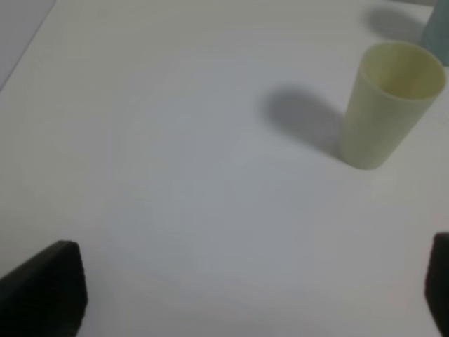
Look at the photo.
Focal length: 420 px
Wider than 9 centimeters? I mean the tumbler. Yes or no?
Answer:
no
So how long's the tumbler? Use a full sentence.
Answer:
The overall length of the tumbler works out to 11.5 centimeters.
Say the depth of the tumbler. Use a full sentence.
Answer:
The distance from the camera to the tumbler is 31.6 centimeters.
